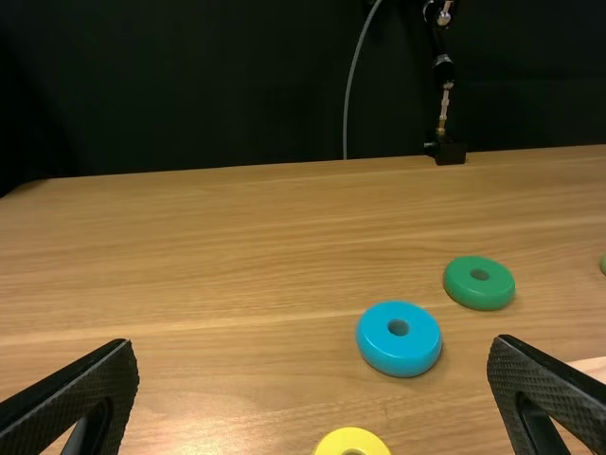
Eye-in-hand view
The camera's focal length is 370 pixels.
Question: depth from camera for pixel (557, 101)
Give it in millimeters. Leave out the unit.
Answer: 699

Question: From the viewpoint of this shot, is pixel (591, 160) under 300 millimeters away? (Y/N)
Answer: N.

Question: What depth does the camera see pixel (444, 174) at? Give it in millimeters. Leave out the unit.
Answer: 551

Question: What's the range from the camera to pixel (566, 280)? Give it in millimeters. Leave out the unit.
Answer: 338

